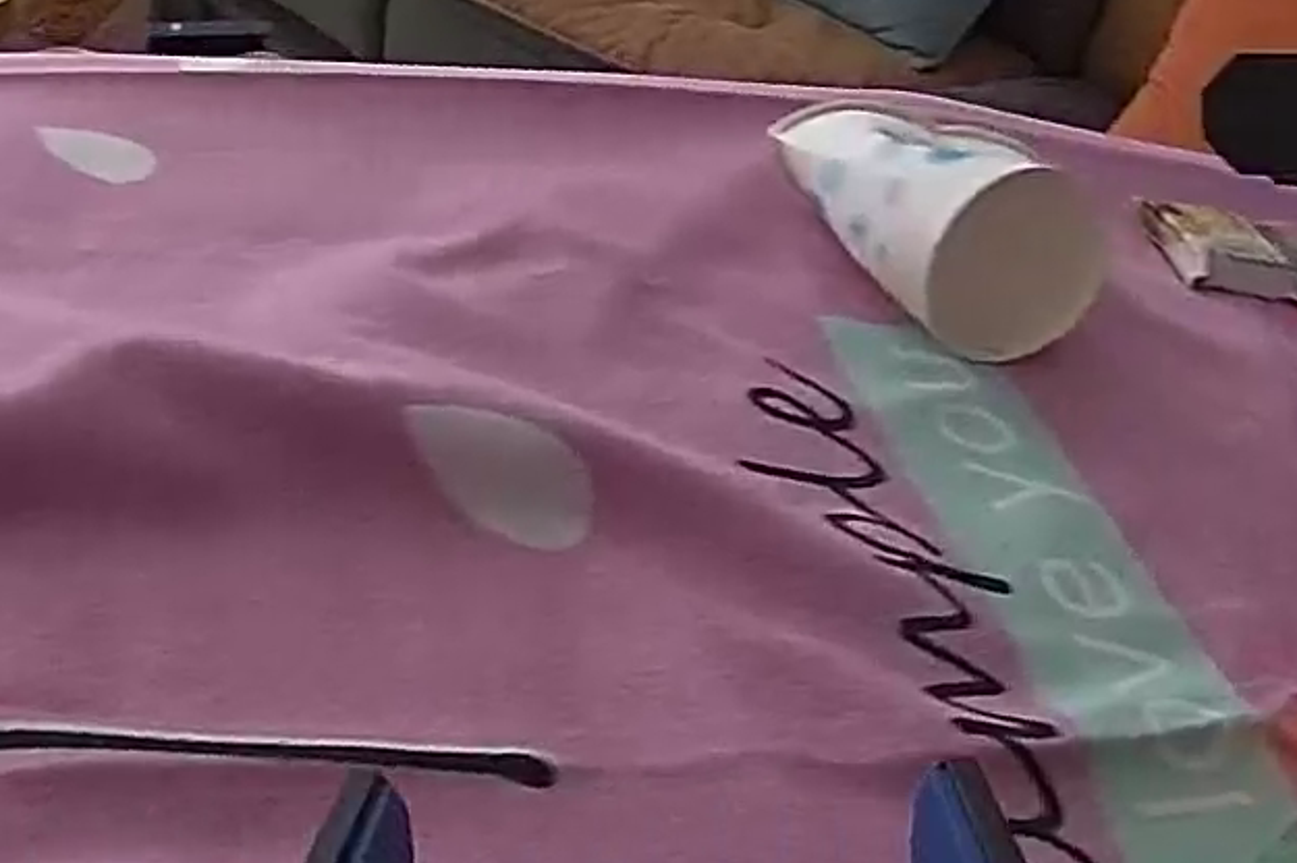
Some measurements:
Before I do anything, I need to know how wide the paper cup seen at column 959, row 223 is. Round it. Reply in plain English.

Measured across, the paper cup seen at column 959, row 223 comes to 2 in.

Please tell me the depth of the paper cup seen at column 959, row 223 as seen from the camera. Round it. Reply in plain English.

Along the camera's viewing axis, the paper cup seen at column 959, row 223 is 11 in out.

